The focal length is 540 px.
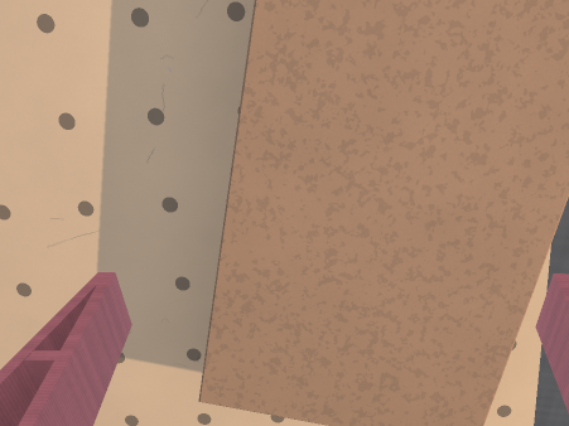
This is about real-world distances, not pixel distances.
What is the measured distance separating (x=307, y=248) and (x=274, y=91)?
5.9 centimetres

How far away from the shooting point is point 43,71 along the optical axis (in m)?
0.230

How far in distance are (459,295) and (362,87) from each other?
0.289 feet

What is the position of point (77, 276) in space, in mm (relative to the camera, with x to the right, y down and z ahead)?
(-95, 30, 256)

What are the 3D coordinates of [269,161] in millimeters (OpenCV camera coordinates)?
(-5, -18, 200)

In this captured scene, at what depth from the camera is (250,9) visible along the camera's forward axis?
0.215 meters

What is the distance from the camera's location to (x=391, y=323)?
21.3cm

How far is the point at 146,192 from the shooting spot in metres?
0.240

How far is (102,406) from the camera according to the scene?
0.275 m

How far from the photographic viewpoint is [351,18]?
0.601 feet

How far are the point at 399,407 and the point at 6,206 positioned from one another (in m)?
0.193

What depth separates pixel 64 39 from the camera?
22.6cm

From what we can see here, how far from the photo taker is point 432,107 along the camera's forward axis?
7.42 inches
